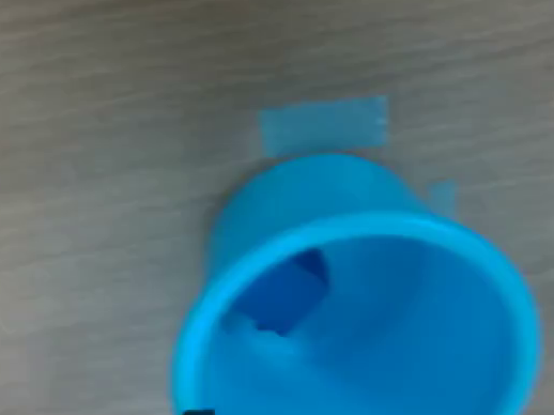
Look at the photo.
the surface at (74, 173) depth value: 223 millimeters
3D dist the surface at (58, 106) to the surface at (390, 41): 111 millimeters
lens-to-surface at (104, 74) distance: 211 millimeters
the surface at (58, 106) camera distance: 213 millimeters
